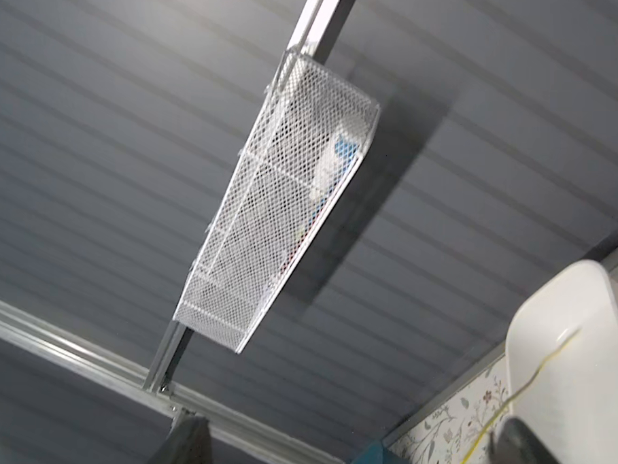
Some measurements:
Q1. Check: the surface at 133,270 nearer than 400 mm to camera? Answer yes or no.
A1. No.

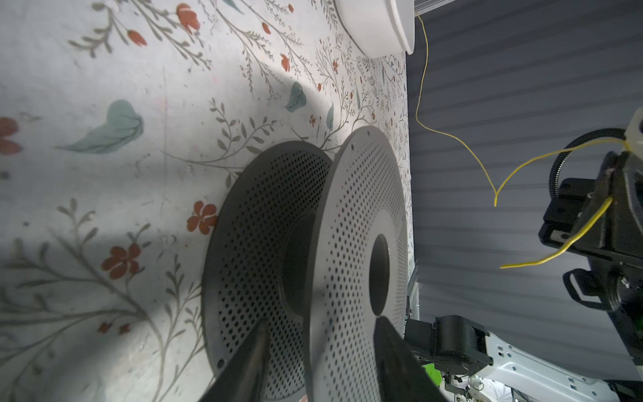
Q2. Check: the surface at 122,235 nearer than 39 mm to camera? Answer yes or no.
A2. No.

